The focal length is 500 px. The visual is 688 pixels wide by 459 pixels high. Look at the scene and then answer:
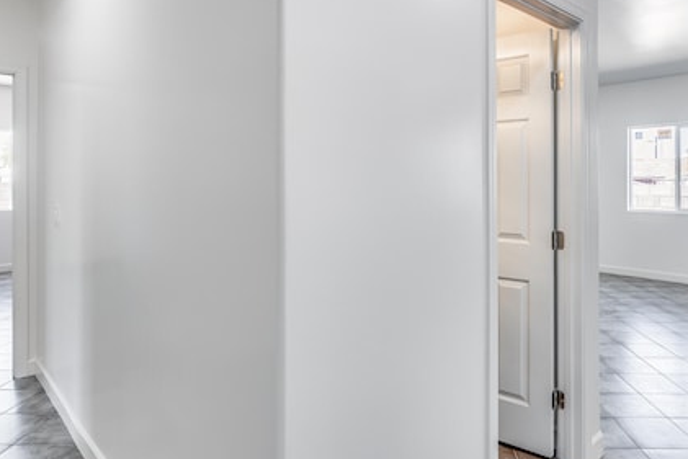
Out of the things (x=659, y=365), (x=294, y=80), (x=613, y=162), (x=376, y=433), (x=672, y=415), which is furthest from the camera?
(x=613, y=162)

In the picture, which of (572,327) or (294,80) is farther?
(572,327)

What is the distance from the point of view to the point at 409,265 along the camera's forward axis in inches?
60.1

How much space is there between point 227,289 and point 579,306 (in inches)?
67.9

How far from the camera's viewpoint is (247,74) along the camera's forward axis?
131 cm

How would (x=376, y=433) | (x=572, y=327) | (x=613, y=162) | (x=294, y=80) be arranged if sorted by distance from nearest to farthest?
(x=294, y=80) < (x=376, y=433) < (x=572, y=327) < (x=613, y=162)

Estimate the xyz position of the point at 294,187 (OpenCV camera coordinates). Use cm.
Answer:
(-11, -10, 123)

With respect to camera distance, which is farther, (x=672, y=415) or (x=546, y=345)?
(x=672, y=415)

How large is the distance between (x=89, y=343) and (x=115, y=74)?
134cm

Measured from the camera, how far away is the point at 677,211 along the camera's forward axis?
266 inches

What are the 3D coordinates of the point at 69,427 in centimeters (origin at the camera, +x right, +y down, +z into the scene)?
(-150, 108, 303)

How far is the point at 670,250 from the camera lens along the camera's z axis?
6854mm

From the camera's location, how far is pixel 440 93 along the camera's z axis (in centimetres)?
159

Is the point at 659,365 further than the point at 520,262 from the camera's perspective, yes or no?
Yes

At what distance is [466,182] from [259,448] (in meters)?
1.03

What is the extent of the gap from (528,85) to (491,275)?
123 cm

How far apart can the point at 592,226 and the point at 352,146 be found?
1.66 m

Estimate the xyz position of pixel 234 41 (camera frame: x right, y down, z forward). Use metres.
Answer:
(-0.29, -0.51, 1.37)

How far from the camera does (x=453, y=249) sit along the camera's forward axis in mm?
1682

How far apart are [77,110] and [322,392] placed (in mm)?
2291

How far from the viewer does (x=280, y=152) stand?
120cm

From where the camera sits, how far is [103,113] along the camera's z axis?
7.93ft

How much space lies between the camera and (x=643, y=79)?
693 centimetres
